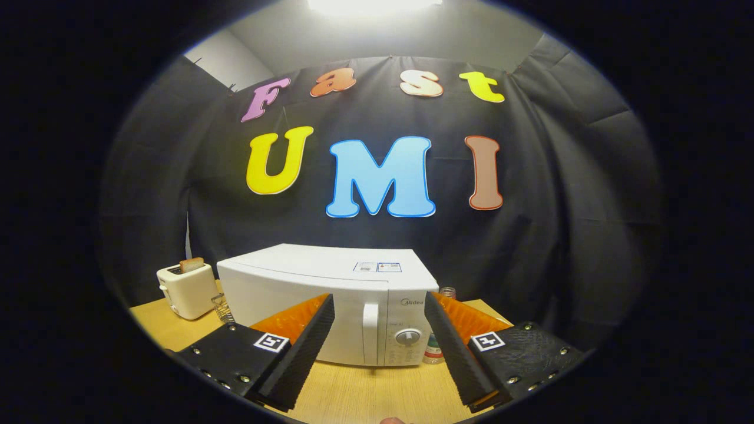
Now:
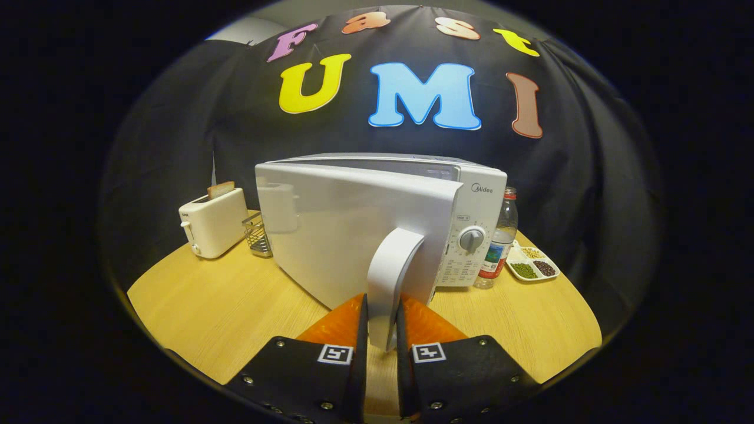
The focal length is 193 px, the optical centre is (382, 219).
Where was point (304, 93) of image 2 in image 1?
[268, 172]
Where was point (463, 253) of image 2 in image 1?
[403, 346]
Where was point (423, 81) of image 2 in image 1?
[378, 163]
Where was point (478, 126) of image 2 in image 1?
[432, 211]
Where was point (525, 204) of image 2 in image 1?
[486, 276]
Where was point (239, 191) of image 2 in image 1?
[208, 267]
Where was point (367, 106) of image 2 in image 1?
[325, 192]
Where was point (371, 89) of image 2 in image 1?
[330, 173]
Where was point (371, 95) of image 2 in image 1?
[330, 180]
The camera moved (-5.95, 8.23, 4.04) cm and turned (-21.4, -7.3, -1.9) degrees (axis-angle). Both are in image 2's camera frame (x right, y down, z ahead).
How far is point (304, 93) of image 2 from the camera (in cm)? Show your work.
In image 1: (268, 172)
Lens distortion: too large to triangulate
Depth ≈ 51.7 cm
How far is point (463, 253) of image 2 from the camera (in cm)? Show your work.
In image 1: (403, 346)
Lens distortion: too large to triangulate
Depth ≈ 27.3 cm
